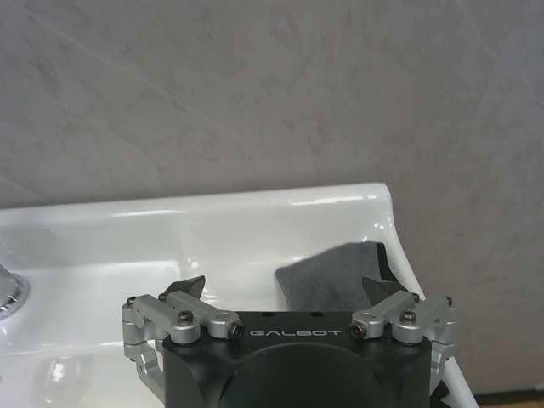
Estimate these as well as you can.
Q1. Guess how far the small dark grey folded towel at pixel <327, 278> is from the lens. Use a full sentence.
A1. The small dark grey folded towel at pixel <327, 278> is at a depth of 0.292 metres.

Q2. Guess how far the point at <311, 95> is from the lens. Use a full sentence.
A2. The point at <311, 95> is at a depth of 0.280 metres.

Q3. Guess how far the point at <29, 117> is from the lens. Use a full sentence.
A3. The point at <29, 117> is at a depth of 0.272 metres.

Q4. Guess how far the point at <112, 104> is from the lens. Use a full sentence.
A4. The point at <112, 104> is at a depth of 0.270 metres.

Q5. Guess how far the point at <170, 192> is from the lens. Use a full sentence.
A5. The point at <170, 192> is at a depth of 0.333 metres.

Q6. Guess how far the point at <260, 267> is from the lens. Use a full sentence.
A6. The point at <260, 267> is at a depth of 0.333 metres.

